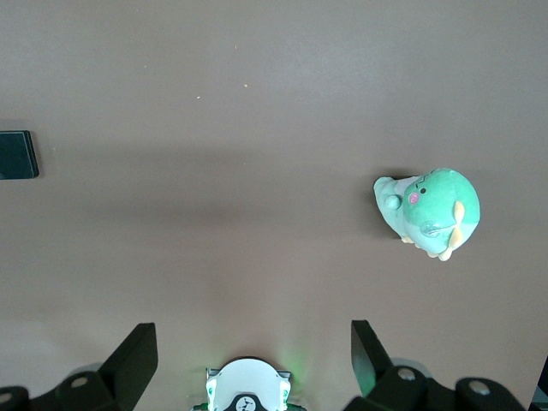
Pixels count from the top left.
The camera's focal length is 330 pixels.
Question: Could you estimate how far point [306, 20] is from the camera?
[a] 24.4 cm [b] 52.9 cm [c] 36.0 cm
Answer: [b] 52.9 cm

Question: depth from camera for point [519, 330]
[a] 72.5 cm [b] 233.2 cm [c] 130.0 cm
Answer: [a] 72.5 cm

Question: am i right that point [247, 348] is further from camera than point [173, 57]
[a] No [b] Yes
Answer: [b] Yes

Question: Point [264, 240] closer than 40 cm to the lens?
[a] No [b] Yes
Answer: [a] No

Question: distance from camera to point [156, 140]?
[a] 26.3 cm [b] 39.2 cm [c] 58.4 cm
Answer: [c] 58.4 cm

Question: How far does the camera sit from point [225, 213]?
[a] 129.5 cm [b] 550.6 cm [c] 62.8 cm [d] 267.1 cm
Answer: [c] 62.8 cm

